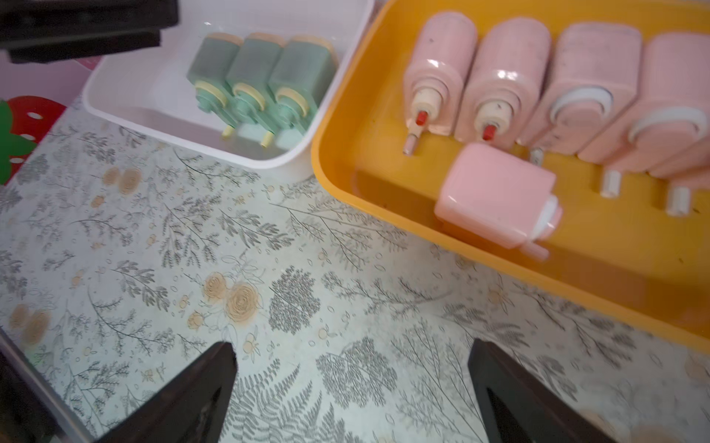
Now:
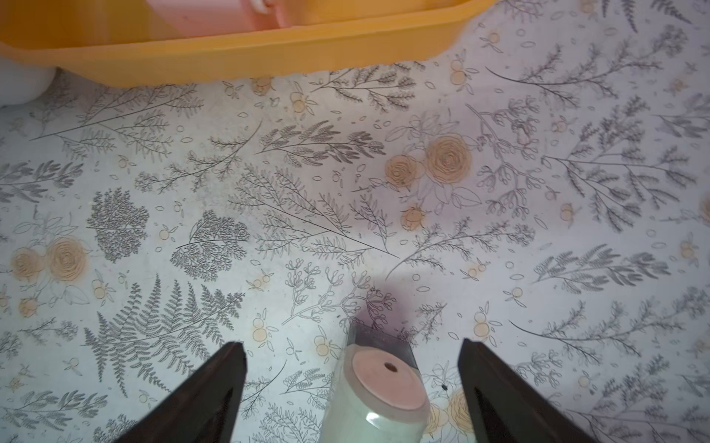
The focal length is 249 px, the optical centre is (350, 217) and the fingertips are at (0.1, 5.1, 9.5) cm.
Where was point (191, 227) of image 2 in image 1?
[347, 343]
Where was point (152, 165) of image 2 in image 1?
[342, 271]
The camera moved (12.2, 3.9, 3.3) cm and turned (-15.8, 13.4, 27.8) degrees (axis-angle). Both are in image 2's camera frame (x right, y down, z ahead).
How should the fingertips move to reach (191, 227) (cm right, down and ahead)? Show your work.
Match in image 1: (347, 343)
Lens distortion: small
With the camera's turn undone = (347, 343) rotated by (15.8, -13.4, -27.8) degrees = (332, 270)
Shift in x = 332 - 191 = 141 px
Pixels from centre = 332 - 350 = -18 px
Depth = (focal length × move right - pixels from centre × move ahead) / shift = (249 × 12.2 - (-18) × 3.3) / 141 = (3037.8 - (-59.4)) / 141 = 3097.2 / 141 = 22.0 cm
Right of the camera = (x - centre x) × depth / focal length = (191 - 350) × 22.0 / 249 = -14.0 cm
Down from the camera = (y - centre y) × depth / focal length = (227 - 217) × 22.0 / 249 = 0.9 cm
Offset = (right, down, depth) - fingertips = (-14.0, 0.9, 22.0) - (0.1, 5.1, 9.5) = (-14.1, -4.2, 12.5) cm
Between the fingers? no
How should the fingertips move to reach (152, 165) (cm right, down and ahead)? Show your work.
Match in image 1: (342, 271)
Lens distortion: small
With the camera's turn undone = (342, 271) rotated by (15.8, -13.4, -27.8) degrees = (295, 216)
Shift in x = 295 - 152 = 143 px
Pixels from centre = 295 - 350 = -55 px
Depth = (focal length × move right - pixels from centre × move ahead) / shift = (249 × 12.2 - (-55) × 3.3) / 143 = (3037.8 - (-181.5)) / 143 = 3219.3 / 143 = 22.5 cm
Right of the camera ≈ -17.9 cm
Down from the camera ≈ -4.3 cm
Offset = (right, down, depth) - fingertips = (-17.9, -4.3, 22.5) - (0.1, 5.1, 9.5) = (-18.0, -9.4, 13.0) cm
Between the fingers? no
